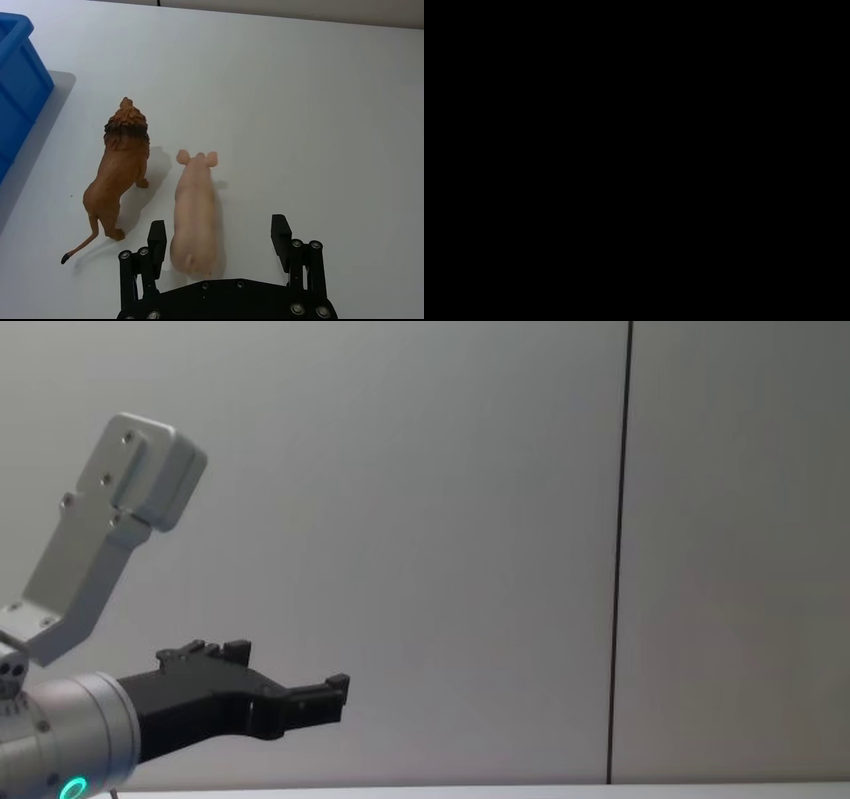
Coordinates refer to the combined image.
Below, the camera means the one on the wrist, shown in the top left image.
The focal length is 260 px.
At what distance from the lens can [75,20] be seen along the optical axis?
36.5 centimetres

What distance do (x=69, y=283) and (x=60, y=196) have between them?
73 millimetres

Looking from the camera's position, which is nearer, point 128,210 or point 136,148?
point 136,148

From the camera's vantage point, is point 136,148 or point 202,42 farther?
point 202,42

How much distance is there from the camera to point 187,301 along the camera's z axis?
4.11 inches

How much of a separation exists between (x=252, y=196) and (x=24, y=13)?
16.24 inches

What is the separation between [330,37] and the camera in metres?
0.348

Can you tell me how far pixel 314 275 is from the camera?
131mm

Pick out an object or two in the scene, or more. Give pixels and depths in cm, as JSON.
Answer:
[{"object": "pig", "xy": [195, 212], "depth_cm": 18.2}, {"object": "lion", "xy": [121, 174], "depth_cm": 18.6}]

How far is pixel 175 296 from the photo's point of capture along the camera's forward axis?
10.7cm

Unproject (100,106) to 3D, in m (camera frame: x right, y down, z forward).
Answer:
(-0.119, -0.058, 0.282)

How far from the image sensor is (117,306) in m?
0.182

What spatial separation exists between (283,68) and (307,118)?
0.261 ft

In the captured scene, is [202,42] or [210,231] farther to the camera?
[202,42]

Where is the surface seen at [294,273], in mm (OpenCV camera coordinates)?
(43, 59, 134)

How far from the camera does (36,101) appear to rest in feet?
0.869

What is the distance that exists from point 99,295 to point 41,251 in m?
0.059

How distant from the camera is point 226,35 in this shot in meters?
0.350
